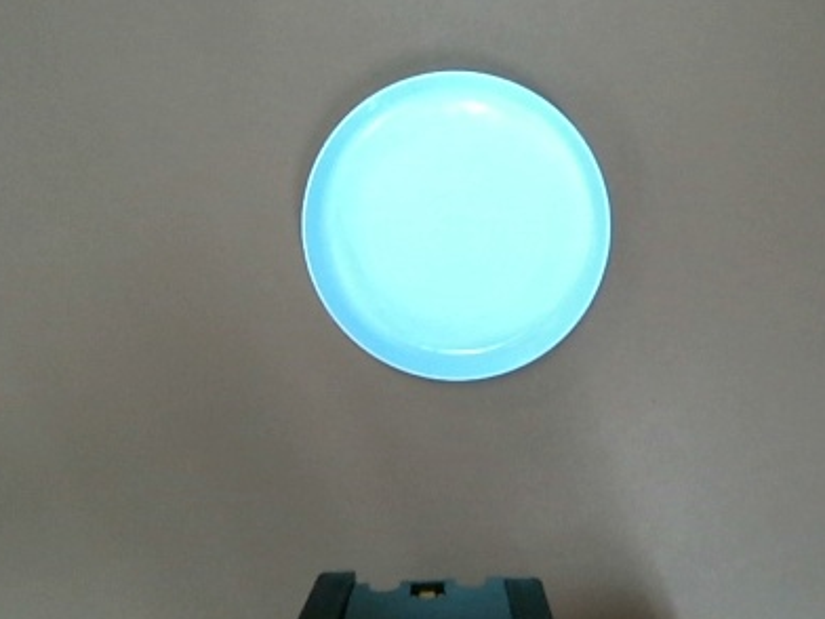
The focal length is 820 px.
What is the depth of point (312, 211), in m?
0.489
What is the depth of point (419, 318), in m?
0.516
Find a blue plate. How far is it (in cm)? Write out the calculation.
Location: (457, 224)
Endpoints: (302, 226), (611, 226)
Span in pixels = 611 - 302 = 309 px
Physical span: about 18.6 cm
Distance from the camera = focal length * physical span / span in pixels = 820 * 18.6 / 309 = 49.4 cm
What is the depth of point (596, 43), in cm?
48.5
